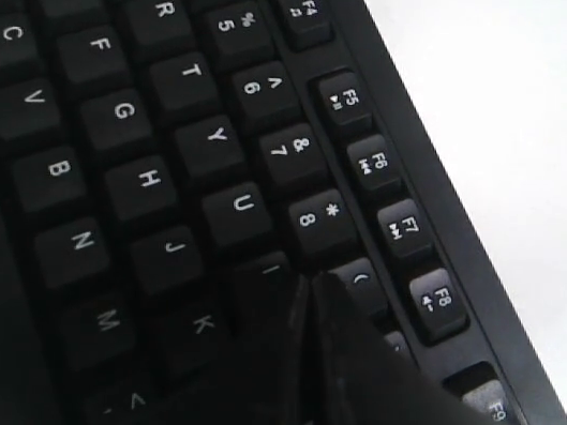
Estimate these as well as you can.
the surface at <375, 283> depth estimate (cm): 12.9
the surface at <319, 3> distance from viewpoint (cm): 14.5
depth to the surface at <464, 294> (cm): 13.3
the surface at <560, 197> z distance from camera (cm): 16.9
the surface at <32, 234> vs the surface at <422, 395> depth delta (cm): 5.8
the surface at <79, 74> depth (from camera) (cm): 13.3
